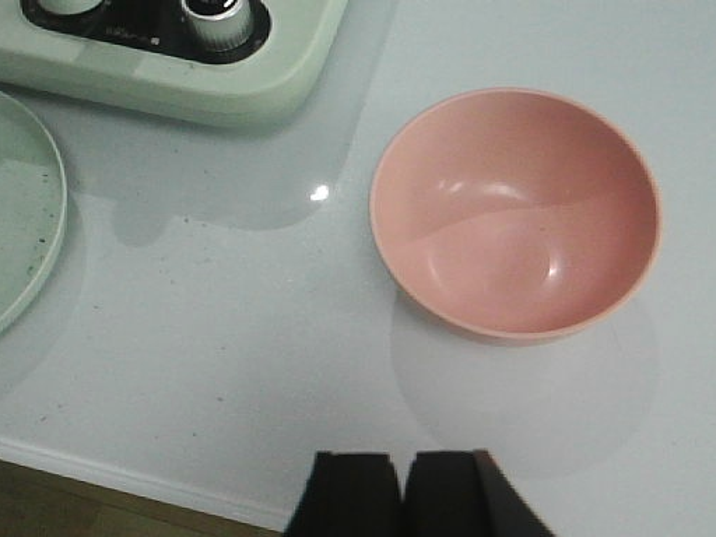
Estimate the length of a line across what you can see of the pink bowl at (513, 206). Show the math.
Actual span ~ 13.2 cm
Edge pixels: (371, 214), (659, 214)
Span in the image = 659 - 371 = 288 px
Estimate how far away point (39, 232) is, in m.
0.372
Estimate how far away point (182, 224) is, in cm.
38.1
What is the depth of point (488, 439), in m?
0.335
